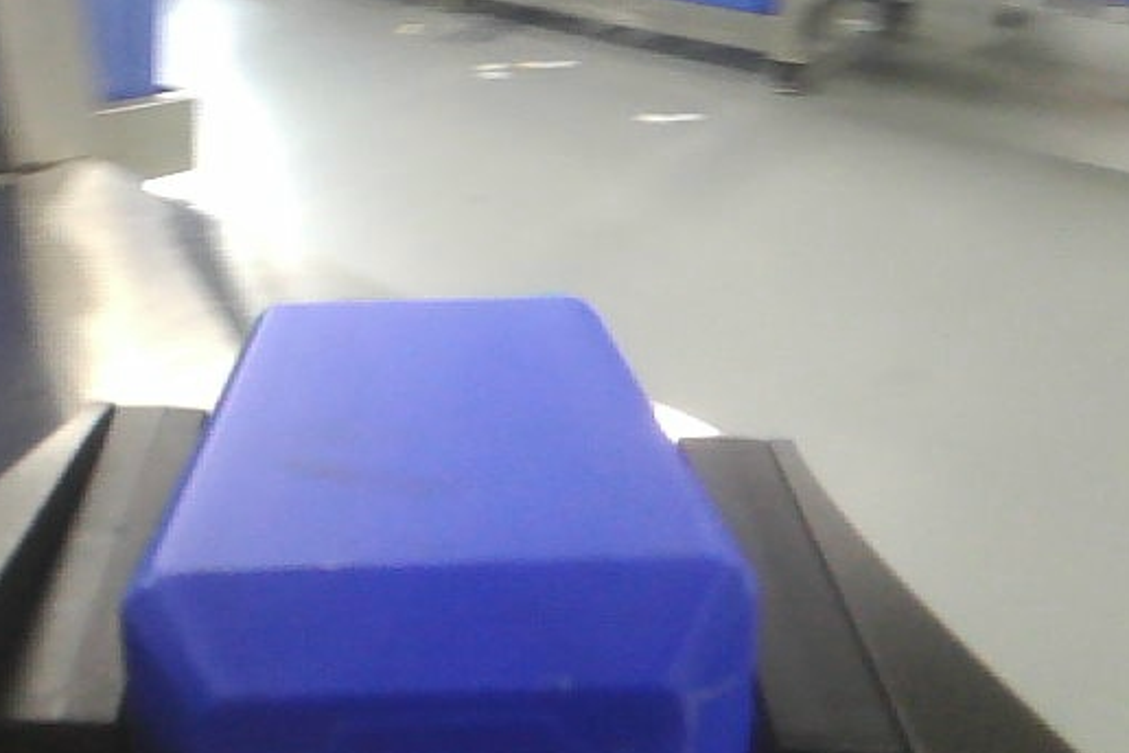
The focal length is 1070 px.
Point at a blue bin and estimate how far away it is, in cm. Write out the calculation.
Pixel: (438, 574)
Edge pixels: (141, 568), (747, 568)
Size in pixels = 747 - 141 = 606 px
Real size ≈ 4.0 cm
Distance = focal length × real size / size in pixels = 1070 × 4.0 / 606 = 7.1 cm
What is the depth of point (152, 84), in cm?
99.3
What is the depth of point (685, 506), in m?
0.077
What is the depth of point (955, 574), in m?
1.438
